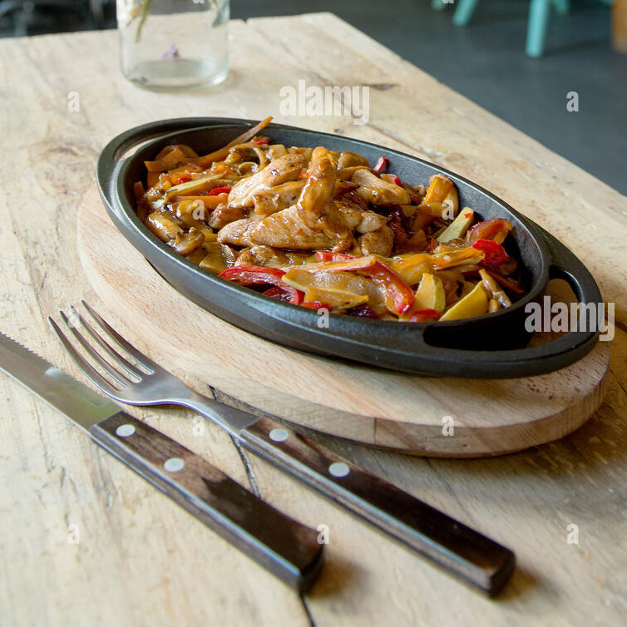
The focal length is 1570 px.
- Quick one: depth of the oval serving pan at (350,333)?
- 67.1 cm
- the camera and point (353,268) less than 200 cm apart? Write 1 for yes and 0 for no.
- 1
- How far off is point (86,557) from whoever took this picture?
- 63.1 cm
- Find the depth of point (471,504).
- 66.1 cm
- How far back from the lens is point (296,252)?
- 76.3 cm
